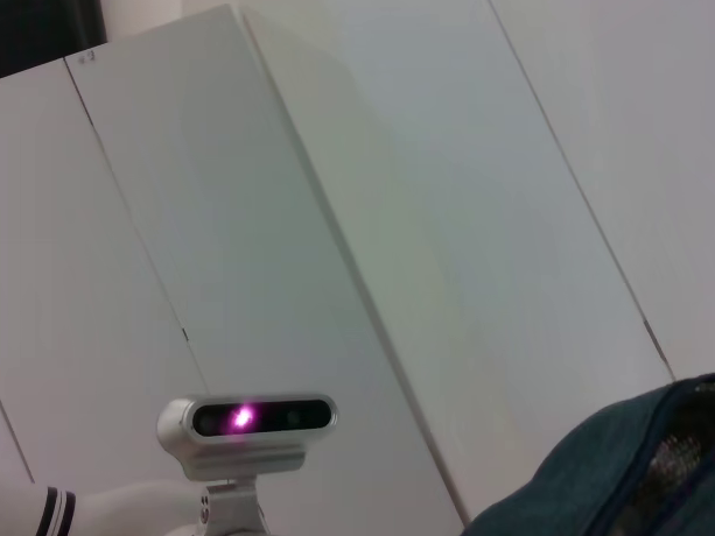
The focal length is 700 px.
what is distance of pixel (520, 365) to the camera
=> Approx. 95 centimeters
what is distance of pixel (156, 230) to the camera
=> Approx. 147 centimeters
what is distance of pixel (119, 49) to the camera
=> Approx. 152 centimeters
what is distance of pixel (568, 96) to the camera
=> Approx. 65 centimeters
